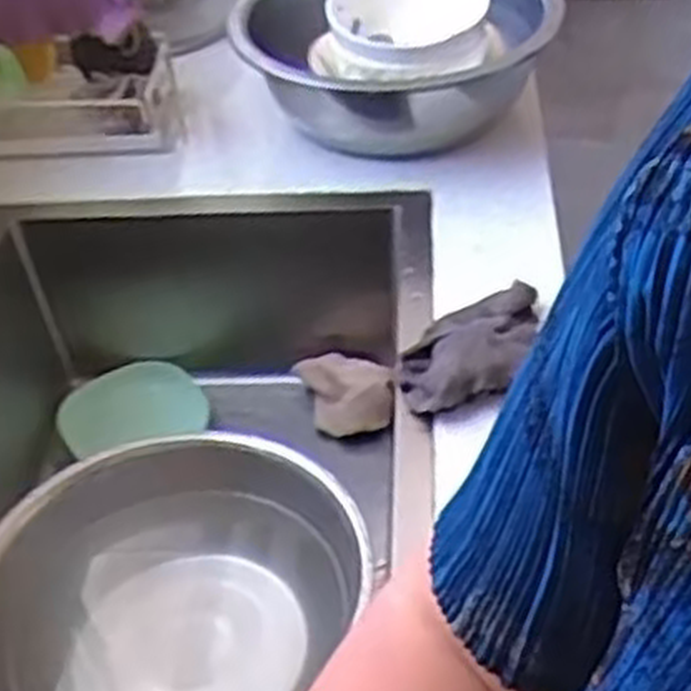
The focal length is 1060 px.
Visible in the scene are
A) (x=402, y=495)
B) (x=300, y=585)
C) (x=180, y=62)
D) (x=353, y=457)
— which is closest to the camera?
(x=402, y=495)

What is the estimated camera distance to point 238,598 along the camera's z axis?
33.48 inches

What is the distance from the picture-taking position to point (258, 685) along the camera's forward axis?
803mm

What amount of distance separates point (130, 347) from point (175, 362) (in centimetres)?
4.7

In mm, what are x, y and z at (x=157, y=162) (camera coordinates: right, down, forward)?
(-183, -178, 1060)

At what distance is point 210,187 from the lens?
3.245 ft

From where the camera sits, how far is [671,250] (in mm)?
226

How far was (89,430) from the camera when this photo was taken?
1046mm

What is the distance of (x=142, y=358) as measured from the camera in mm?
1088

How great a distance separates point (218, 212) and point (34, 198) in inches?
7.16

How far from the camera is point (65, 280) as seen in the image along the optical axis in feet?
3.35

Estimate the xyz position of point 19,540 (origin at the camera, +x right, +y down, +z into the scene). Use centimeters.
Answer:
(-24.9, 14.9, 81.6)

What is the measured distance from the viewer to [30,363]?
3.361 ft

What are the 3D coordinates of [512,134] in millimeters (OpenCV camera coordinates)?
(162, -205, 1037)

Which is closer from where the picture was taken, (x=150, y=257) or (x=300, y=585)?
(x=300, y=585)

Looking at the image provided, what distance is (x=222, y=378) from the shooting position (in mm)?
1080

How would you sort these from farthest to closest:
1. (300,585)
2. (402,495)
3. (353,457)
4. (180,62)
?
(180,62), (353,457), (300,585), (402,495)

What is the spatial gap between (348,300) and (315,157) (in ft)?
0.55

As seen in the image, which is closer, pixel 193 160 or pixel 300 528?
pixel 300 528

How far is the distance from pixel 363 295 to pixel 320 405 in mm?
145

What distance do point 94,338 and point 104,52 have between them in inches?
10.83

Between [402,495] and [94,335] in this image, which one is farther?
[94,335]

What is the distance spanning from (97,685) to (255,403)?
1.179ft
